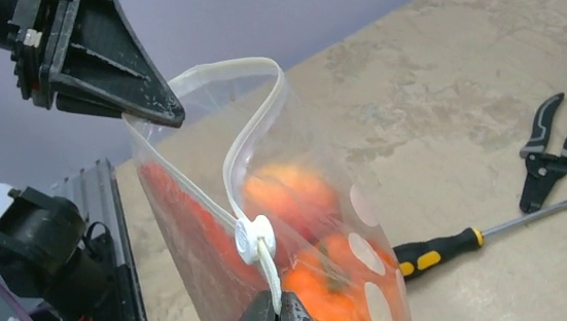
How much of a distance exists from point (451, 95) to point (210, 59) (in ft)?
1.24

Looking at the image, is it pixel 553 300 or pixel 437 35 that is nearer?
pixel 553 300

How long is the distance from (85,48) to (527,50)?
54.3cm

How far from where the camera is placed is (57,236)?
426 millimetres

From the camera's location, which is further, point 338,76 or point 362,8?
point 362,8

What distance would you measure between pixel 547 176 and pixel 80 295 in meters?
0.49

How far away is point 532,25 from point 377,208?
372 millimetres

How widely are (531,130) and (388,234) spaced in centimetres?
19.7

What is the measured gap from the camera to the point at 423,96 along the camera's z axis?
1.932 feet

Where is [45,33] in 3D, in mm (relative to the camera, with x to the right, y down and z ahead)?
(-135, -72, 258)

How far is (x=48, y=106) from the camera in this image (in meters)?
0.29

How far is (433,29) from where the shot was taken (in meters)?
0.70

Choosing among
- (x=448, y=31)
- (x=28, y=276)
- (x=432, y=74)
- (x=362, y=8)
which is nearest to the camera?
(x=28, y=276)

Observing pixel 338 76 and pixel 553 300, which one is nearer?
pixel 553 300

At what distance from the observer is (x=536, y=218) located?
0.40 metres

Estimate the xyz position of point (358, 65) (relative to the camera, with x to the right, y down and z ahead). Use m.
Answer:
(0.117, -0.147, 0.704)

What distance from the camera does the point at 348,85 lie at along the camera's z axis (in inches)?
26.42

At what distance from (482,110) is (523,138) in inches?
2.66

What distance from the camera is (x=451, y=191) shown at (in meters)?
0.46

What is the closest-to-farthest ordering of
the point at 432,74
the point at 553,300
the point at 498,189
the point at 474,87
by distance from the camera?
1. the point at 553,300
2. the point at 498,189
3. the point at 474,87
4. the point at 432,74

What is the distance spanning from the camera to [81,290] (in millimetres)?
465

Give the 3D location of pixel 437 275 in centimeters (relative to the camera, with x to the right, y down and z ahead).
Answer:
(13.7, 10.2, 39.1)

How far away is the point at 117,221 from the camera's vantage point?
610 millimetres
